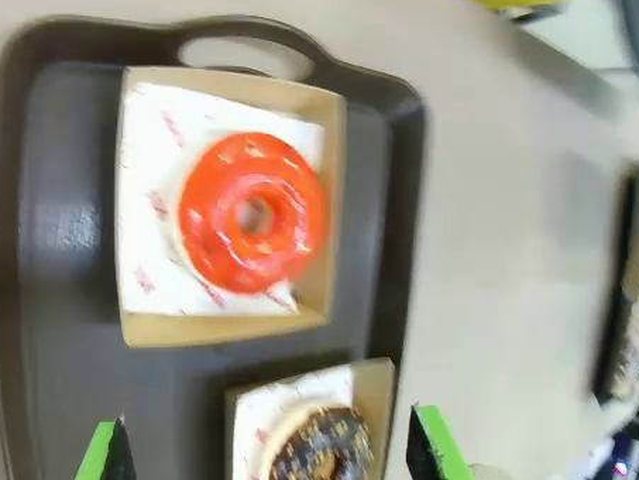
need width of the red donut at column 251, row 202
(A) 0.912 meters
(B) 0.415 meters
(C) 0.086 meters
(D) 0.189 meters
C
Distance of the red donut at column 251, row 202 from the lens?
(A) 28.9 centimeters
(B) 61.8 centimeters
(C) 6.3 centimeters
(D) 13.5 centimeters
A
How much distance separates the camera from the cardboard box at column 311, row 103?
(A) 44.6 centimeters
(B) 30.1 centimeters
B
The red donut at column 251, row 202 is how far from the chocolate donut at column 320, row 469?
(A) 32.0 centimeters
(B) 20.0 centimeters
B
